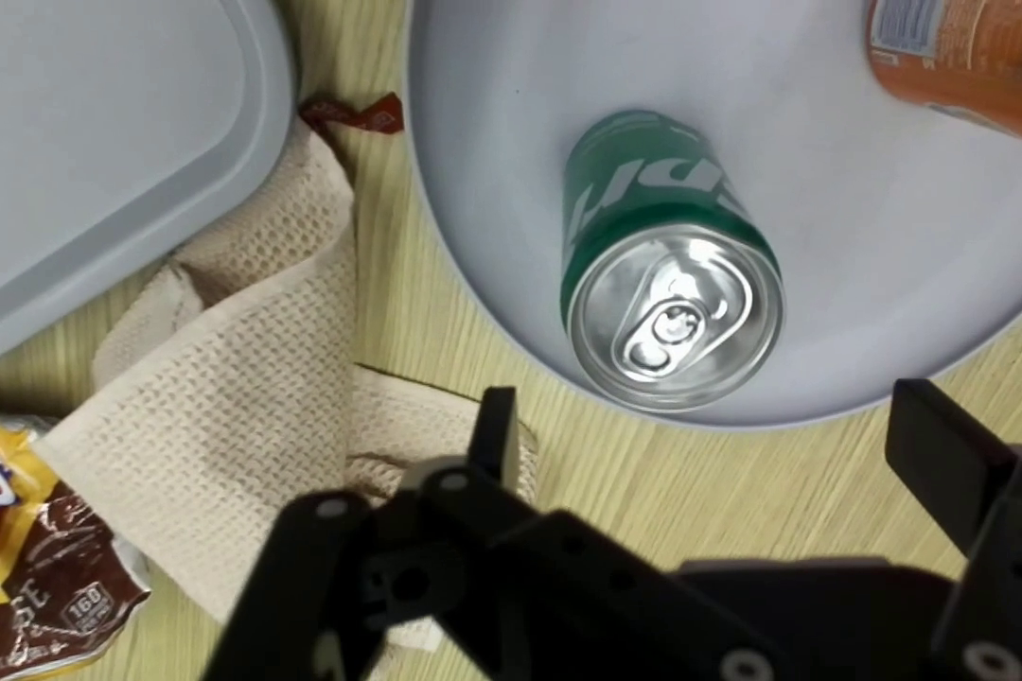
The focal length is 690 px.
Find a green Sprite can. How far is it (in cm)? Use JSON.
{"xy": [676, 321], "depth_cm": 17.0}
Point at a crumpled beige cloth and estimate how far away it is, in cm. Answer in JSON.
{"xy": [237, 408], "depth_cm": 24.2}
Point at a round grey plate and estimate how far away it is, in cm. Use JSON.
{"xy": [860, 255], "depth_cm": 27.8}
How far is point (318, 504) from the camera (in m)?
0.106
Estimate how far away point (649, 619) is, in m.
0.075
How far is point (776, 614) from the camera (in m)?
0.084
